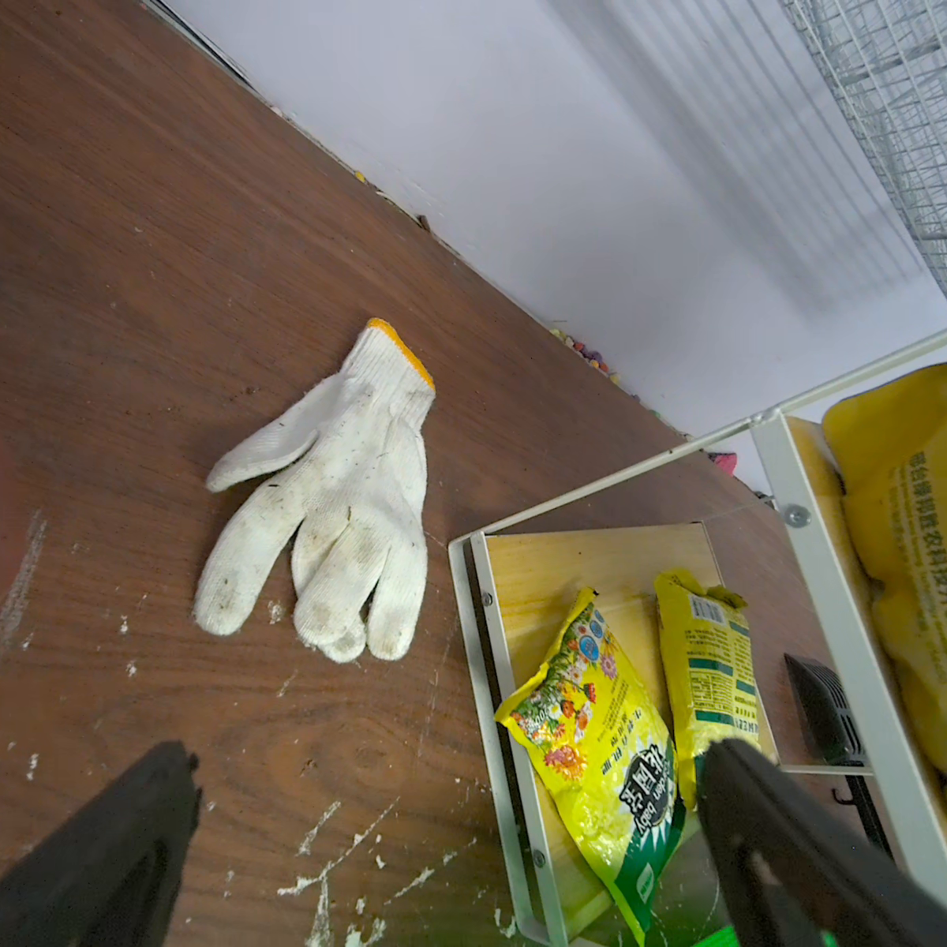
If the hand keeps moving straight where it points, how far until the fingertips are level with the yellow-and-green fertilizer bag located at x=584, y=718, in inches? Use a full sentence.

In the pointing direction, the distance still to close between the jaws and the yellow-and-green fertilizer bag located at x=584, y=718 is 5.3 inches.

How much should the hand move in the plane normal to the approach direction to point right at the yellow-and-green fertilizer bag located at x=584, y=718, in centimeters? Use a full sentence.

The in-plane displacement from the gripper axis to the yellow-and-green fertilizer bag located at x=584, y=718 amounts to 7.7 centimeters to the right and 15.3 centimeters down.

